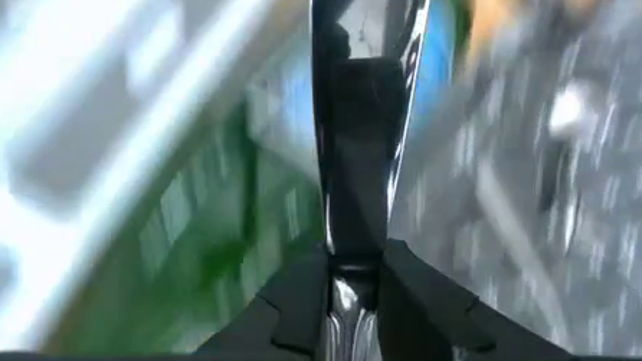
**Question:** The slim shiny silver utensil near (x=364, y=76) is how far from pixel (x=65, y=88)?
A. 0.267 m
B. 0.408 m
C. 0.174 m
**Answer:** C

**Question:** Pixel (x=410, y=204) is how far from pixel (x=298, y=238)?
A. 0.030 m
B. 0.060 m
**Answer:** B

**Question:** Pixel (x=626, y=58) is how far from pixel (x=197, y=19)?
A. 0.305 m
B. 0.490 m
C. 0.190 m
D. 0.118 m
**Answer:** A

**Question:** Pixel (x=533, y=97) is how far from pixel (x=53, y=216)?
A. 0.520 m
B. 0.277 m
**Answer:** B

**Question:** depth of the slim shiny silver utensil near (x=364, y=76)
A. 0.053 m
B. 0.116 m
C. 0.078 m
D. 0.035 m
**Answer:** C

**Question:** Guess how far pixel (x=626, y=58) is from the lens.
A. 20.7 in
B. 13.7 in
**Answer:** B

